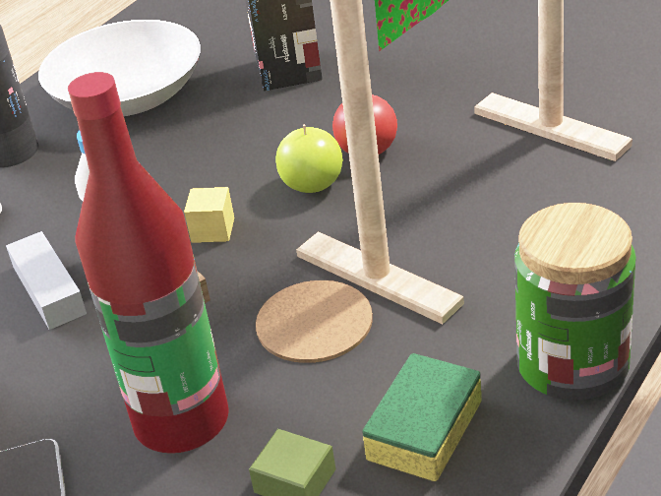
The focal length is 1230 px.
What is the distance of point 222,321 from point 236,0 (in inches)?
23.12

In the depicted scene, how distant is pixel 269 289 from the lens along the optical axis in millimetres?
1062

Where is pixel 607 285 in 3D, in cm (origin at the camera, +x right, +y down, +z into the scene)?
(19.2, 2.6, 85.2)

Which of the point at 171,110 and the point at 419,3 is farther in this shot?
the point at 171,110

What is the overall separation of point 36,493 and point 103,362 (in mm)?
146

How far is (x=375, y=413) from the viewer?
891 mm

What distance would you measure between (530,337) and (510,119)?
36.5 cm

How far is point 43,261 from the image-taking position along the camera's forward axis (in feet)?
3.566

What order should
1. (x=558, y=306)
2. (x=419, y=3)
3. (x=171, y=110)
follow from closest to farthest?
(x=558, y=306), (x=419, y=3), (x=171, y=110)

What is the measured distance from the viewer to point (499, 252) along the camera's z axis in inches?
42.02

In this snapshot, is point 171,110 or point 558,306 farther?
point 171,110

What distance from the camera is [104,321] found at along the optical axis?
857 millimetres

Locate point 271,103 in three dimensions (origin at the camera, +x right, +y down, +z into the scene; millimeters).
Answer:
(-62, -153, 1301)

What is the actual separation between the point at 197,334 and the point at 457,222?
12.71 inches

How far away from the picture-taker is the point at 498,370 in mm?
956

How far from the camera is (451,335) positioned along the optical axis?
39.08 inches

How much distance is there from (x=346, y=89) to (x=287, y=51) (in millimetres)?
388

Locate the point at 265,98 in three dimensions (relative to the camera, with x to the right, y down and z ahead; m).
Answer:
(-0.070, -0.159, 1.310)

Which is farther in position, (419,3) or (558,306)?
(419,3)

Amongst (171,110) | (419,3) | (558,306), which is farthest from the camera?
(171,110)

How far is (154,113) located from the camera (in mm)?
1312

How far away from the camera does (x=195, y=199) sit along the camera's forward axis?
111.9 cm

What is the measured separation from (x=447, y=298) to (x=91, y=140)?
0.356 meters
